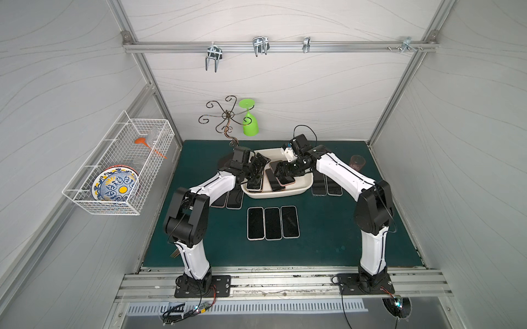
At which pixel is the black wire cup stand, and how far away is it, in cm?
(223, 126), 84.3 cm
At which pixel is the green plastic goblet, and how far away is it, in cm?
(250, 127), 101.5 cm
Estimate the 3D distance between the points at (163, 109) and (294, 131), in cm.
73.4
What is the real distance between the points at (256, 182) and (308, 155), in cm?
30.7
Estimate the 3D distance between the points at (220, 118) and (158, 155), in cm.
31.0
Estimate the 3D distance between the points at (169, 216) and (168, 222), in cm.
1.6
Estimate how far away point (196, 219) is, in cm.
49.3
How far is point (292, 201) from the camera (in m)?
1.002
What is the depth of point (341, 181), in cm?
59.2
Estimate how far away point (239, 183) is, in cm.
72.2
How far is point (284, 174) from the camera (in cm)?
80.6
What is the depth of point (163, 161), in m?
0.740
